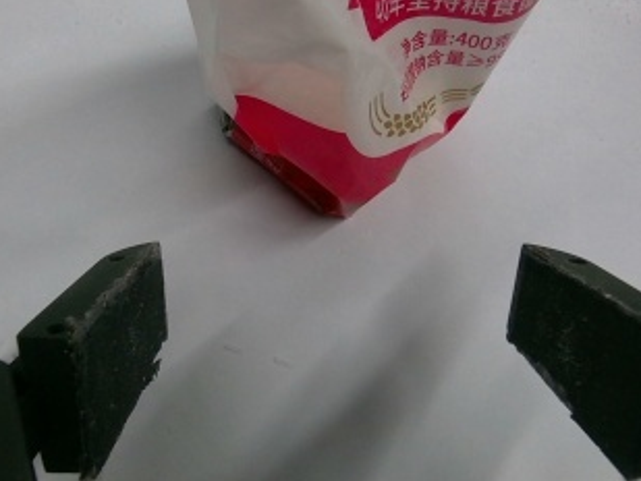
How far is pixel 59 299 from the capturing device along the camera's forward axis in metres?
0.07

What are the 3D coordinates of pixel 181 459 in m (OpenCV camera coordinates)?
(-0.034, 0.053, 0.106)

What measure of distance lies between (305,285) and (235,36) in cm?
7.4

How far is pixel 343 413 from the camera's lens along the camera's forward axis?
120 mm

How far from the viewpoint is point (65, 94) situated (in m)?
0.16

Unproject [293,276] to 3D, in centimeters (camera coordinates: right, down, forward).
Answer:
(-0.9, 1.1, 13.9)

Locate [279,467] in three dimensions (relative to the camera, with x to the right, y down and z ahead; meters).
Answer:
(-0.010, 0.056, 0.110)

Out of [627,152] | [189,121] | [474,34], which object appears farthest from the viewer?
[627,152]

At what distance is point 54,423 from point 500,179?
0.550 feet

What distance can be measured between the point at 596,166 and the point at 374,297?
0.12 meters

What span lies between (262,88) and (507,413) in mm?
110

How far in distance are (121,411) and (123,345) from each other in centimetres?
1.1

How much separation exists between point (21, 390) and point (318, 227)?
0.333ft

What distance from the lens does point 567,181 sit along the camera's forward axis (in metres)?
0.19

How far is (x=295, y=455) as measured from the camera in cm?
11.2

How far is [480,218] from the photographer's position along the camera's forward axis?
16.7 centimetres

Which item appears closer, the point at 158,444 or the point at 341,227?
the point at 158,444

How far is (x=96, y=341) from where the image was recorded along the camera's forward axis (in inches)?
2.63

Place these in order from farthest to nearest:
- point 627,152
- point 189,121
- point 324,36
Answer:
point 627,152
point 189,121
point 324,36

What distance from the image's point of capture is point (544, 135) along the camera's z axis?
20.0 cm

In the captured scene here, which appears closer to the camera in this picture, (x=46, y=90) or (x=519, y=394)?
(x=519, y=394)

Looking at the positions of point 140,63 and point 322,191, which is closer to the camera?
point 322,191

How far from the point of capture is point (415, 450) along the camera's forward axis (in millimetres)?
119
